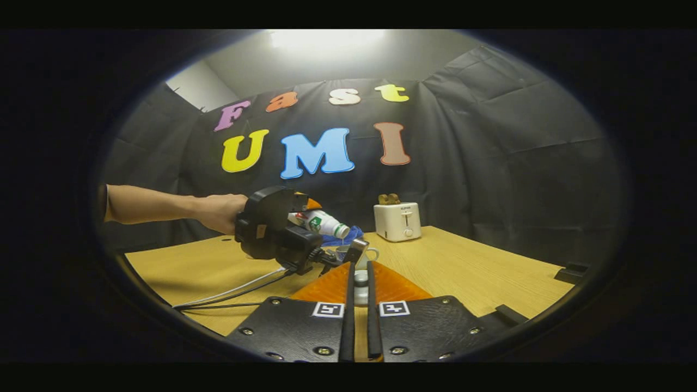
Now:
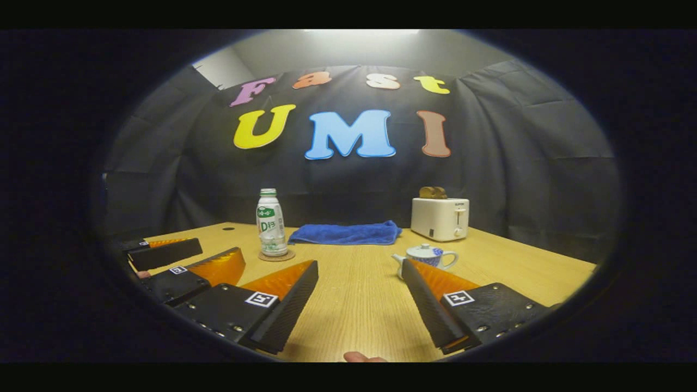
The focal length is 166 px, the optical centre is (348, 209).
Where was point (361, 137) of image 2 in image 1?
[324, 155]
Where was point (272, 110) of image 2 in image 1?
[250, 135]
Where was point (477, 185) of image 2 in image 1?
[439, 187]
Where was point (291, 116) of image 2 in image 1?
[266, 140]
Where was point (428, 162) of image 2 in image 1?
[388, 171]
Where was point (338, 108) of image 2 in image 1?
[305, 128]
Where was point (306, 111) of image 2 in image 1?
[278, 134]
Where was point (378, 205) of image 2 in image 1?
[343, 213]
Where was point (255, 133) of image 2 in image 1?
[238, 157]
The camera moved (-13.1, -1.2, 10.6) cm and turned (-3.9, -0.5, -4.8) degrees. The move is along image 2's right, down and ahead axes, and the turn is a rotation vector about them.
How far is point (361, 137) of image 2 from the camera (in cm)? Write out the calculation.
Match in image 1: (324, 155)
Lens distortion: too large to triangulate
Depth by eye ≈ 61.1 cm
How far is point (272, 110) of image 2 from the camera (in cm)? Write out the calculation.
Match in image 1: (250, 135)
Lens distortion: too large to triangulate
Depth by eye ≈ 59.0 cm
